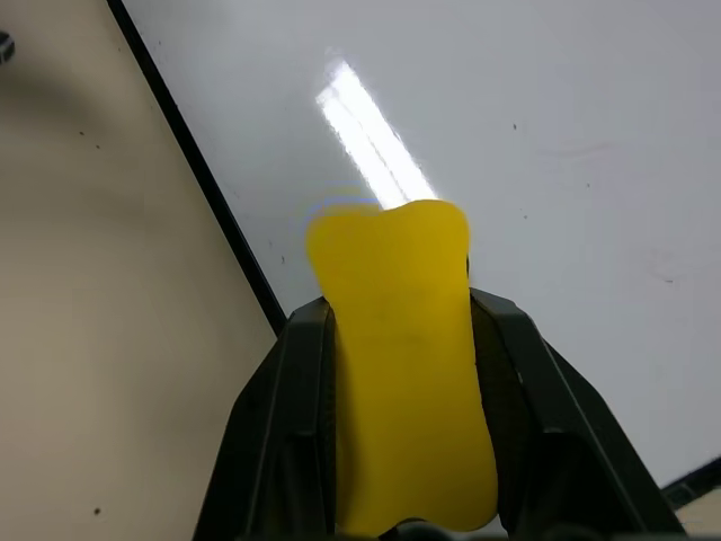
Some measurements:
The real-world distance between the spot at (638, 299) and the spot at (443, 435) is approximately 66mm.
The camera is separated from the spot at (395, 460) by 78mm.
The depth at the spot at (638, 299) is 108mm.
Of the spot at (375, 47) and the eraser at (403, 362), the one nearer the lens is the eraser at (403, 362).
